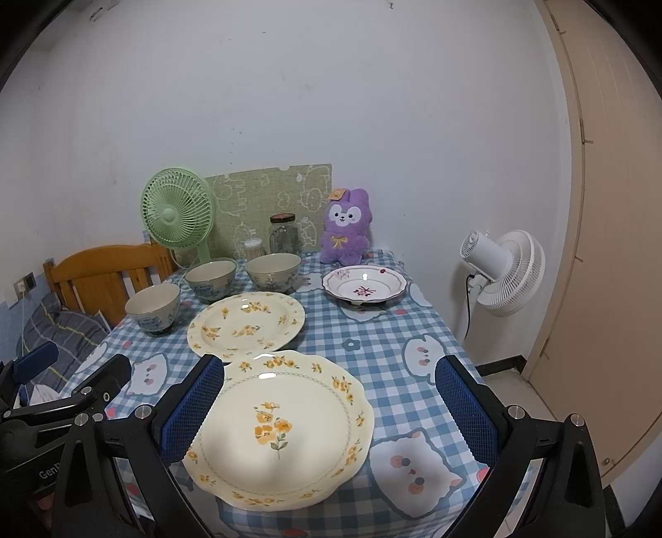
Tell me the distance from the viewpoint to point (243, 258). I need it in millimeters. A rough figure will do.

Approximately 804 mm.

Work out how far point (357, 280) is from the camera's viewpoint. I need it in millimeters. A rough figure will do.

Roughly 589 mm from the viewpoint.

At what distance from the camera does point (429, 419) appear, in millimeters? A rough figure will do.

The camera is 253 mm from point (429, 419).

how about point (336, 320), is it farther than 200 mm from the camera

Yes

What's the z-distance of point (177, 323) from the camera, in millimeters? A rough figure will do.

About 468 mm.

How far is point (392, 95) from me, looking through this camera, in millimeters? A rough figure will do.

Maybe 601 mm.

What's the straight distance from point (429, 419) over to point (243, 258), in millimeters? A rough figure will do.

The distance is about 723 mm.

